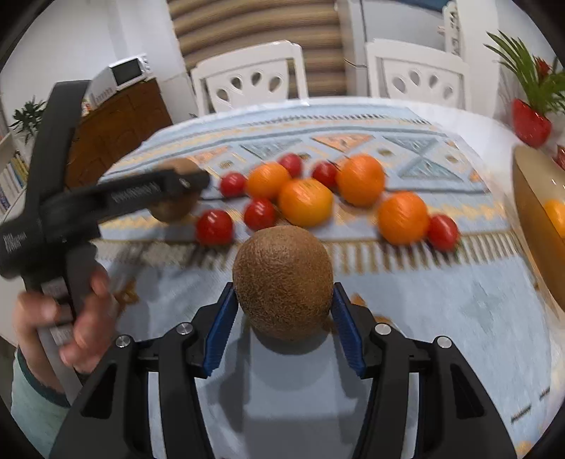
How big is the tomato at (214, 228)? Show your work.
Physical span ≈ 2.9 cm
Opposite edges: (214, 209), (214, 245)
Apparent span = 245 - 209 = 36 px
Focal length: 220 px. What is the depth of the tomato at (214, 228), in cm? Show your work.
Distance = focal length * physical span / apparent span = 220 * 2.9 / 36 = 17.7 cm
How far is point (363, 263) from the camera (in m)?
0.150
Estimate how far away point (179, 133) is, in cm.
43.7
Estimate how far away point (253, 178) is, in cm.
19.0
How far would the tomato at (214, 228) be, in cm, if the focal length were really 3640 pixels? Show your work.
Distance = focal length * physical span / apparent span = 3640 * 2.9 / 36 = 293.2 cm
